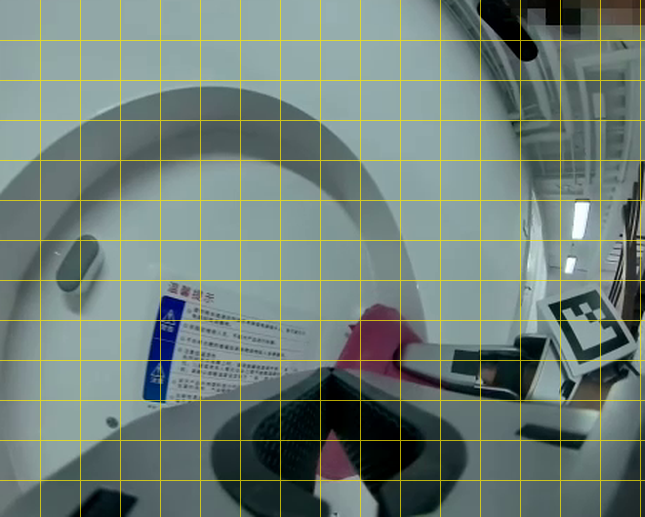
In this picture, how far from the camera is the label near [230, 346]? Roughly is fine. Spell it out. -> One hundred fifty-two millimetres
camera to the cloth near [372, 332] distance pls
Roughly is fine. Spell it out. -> One hundred eighty-five millimetres
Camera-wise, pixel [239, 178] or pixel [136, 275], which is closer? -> Pixel [136, 275]
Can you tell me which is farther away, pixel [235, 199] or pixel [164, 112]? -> Pixel [235, 199]
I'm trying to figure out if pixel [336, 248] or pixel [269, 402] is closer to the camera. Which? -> Pixel [269, 402]
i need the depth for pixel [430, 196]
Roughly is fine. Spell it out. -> Five hundred forty-six millimetres
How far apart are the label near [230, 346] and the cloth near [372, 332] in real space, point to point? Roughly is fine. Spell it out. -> One hundred twenty-five millimetres
